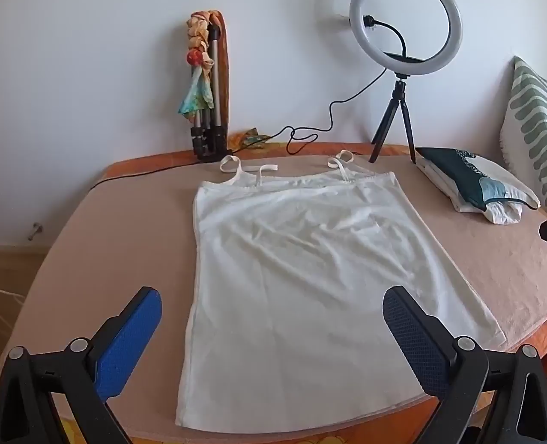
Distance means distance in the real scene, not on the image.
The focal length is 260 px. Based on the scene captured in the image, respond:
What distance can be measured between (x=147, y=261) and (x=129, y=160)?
0.392 m

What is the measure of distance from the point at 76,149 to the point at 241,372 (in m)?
0.686

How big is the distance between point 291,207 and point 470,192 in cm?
32.5

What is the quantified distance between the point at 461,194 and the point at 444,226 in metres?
0.071

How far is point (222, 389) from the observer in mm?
199

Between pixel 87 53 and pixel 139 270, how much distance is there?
1.726 ft

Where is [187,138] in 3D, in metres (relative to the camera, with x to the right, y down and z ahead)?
(-0.210, -0.201, 0.596)

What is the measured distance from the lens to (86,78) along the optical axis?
17.30 inches

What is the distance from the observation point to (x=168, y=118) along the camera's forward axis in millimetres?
554

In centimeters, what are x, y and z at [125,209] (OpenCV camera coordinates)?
(-26.5, -2.0, 42.0)

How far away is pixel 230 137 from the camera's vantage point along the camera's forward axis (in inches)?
23.25

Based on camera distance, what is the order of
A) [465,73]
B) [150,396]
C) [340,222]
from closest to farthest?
[150,396] < [340,222] < [465,73]

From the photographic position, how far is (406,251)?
332 mm

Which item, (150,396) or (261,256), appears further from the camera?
(261,256)

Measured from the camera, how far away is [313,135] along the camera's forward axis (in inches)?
24.79

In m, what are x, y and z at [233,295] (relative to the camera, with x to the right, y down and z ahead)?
(-0.044, 0.081, 0.282)

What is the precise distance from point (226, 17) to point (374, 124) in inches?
17.74

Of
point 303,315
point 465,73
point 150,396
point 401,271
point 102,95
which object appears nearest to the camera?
point 150,396

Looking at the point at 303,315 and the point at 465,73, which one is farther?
the point at 465,73

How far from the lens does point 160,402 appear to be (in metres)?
0.186

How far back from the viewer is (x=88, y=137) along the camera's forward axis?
534mm

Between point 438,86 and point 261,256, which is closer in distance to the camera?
point 261,256

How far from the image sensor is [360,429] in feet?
0.552
